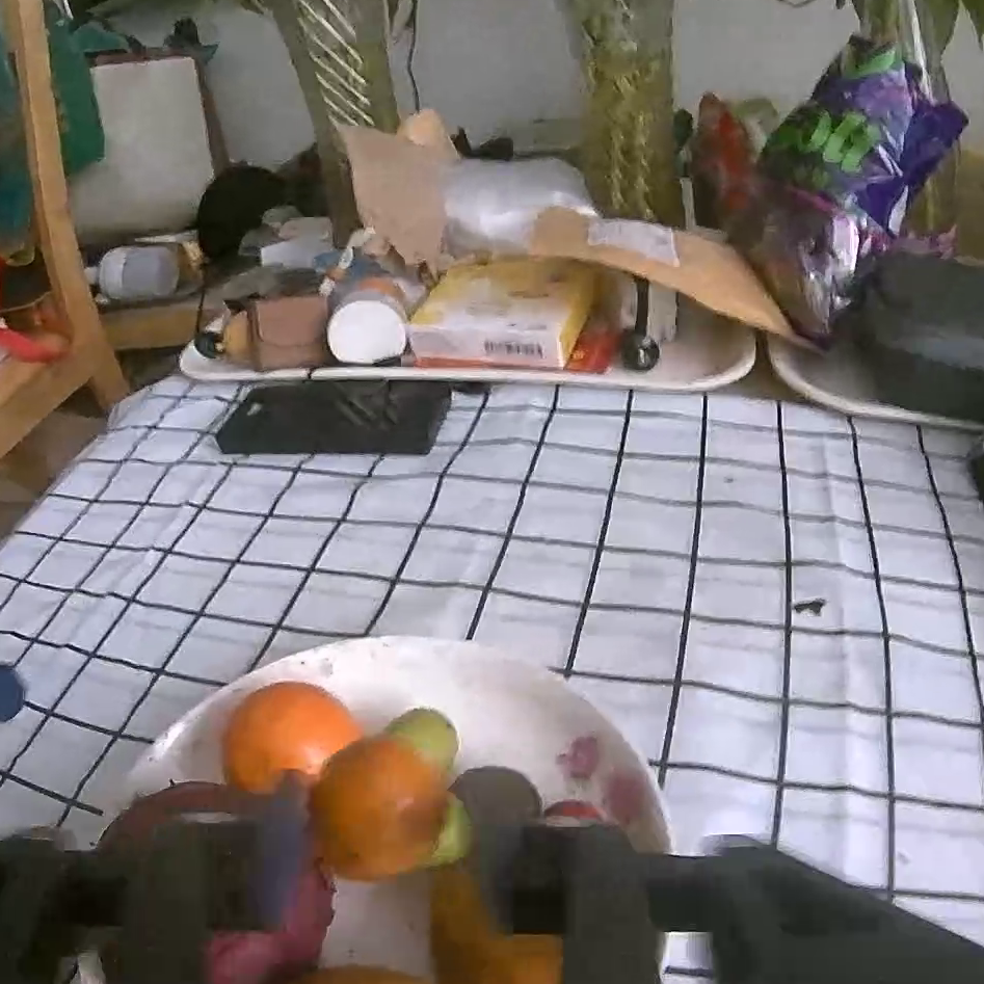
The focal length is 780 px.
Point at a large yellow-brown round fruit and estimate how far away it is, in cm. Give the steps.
Pixel: (376, 802)
Edges: (378, 736), (378, 879)
Apparent size = 879 - 736 = 143 px
True size ≈ 2.6 cm
Depth = focal length · true size / apparent size = 780 · 2.6 / 143 = 14.2 cm
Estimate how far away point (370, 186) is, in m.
0.495
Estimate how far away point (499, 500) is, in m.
0.407
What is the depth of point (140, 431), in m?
0.538
